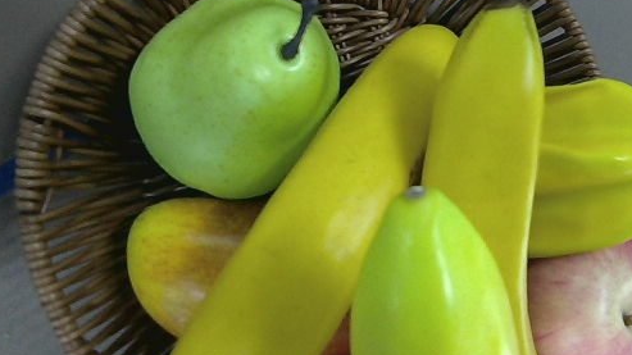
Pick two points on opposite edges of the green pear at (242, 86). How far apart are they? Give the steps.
Actual span ~ 6.3 cm
Edge pixels: (159, 31), (313, 133)
Span in the image = sqrt((313 - 159)**2 + (133 - 31)**2) = 185 px
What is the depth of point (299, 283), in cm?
16.9
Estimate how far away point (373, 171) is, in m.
0.18
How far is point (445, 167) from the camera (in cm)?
18.3
